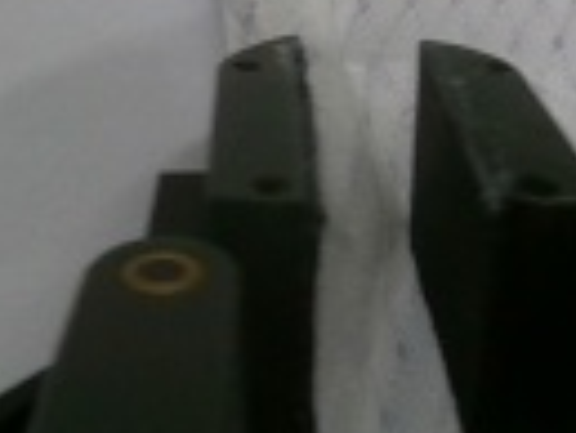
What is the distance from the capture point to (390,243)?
0.348ft

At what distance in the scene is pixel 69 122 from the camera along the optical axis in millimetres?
114

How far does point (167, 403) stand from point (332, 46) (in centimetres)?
6.1

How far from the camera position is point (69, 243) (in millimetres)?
111

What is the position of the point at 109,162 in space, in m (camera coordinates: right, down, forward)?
(-0.021, -0.006, 0.114)

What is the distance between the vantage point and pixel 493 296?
0.077 meters

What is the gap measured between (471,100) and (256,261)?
0.025 meters

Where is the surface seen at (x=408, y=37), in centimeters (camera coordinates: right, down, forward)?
(1.5, -2.2, 11.6)

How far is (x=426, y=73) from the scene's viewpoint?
0.307ft

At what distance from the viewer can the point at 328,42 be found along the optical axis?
111mm

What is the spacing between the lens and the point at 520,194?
75 mm

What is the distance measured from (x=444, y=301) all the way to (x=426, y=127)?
0.017 meters

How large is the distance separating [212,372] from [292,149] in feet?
0.084

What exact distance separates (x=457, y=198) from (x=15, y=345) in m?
0.052

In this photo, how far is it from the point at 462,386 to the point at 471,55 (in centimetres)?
3.3

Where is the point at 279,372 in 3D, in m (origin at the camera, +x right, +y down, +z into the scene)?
(-0.001, 0.013, 0.081)

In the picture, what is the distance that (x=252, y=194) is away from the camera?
0.252 ft

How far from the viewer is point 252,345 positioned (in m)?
0.080
